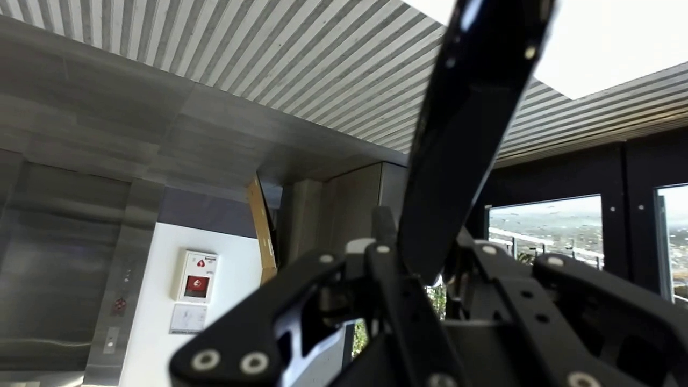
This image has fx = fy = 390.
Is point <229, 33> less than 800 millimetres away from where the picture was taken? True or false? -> false
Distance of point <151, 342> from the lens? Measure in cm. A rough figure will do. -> Its depth is about 425 centimetres.
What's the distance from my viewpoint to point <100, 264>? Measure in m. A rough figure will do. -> Point <100, 264> sits about 4.23 metres away.
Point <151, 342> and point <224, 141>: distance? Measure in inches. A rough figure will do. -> Straight line: 105 inches.
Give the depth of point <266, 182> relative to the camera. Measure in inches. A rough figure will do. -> About 157 inches from the camera.
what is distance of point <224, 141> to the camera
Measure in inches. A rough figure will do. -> Around 115 inches.
